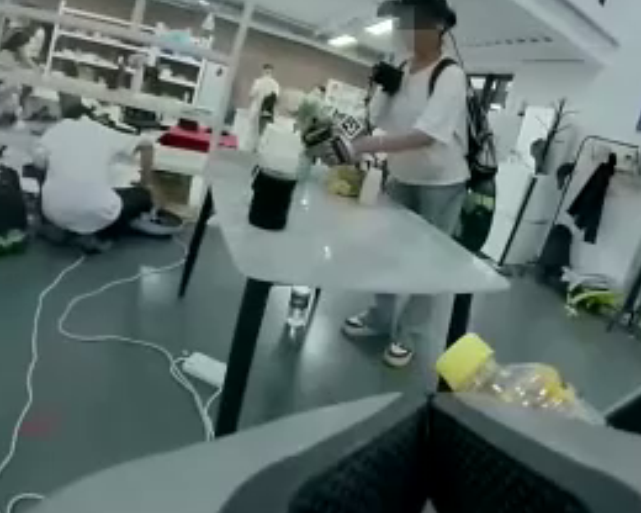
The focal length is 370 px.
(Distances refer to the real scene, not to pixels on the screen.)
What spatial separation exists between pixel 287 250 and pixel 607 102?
3.826m

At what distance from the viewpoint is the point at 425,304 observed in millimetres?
1710

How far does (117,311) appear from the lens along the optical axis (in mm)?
1631

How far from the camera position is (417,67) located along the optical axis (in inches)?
52.69

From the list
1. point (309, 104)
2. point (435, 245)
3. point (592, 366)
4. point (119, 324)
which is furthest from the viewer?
point (592, 366)

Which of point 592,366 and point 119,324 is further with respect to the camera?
point 592,366

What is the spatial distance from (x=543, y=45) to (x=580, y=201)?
6.914 ft

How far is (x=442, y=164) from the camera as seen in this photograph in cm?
136.5

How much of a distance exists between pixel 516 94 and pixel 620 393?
12.377 feet

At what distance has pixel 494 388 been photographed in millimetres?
168

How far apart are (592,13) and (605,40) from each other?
15.44 inches

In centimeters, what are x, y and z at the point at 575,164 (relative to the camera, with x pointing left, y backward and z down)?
(-246.9, -299.4, -88.0)

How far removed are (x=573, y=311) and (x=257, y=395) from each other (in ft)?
8.846

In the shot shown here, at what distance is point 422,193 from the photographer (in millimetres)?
1478

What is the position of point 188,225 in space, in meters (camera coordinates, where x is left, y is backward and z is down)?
(0.922, -2.642, -0.200)

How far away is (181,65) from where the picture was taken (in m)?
6.554

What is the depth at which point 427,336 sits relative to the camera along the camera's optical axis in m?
1.993

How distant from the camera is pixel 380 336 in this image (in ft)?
6.283

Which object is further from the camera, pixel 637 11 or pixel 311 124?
pixel 637 11

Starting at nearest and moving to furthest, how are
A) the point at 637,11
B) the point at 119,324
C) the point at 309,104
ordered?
the point at 309,104, the point at 119,324, the point at 637,11

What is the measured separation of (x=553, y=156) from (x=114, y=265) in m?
3.830

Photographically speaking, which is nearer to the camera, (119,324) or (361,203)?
(361,203)

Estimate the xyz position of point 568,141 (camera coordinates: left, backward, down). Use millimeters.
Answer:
(-2513, -3133, -1162)
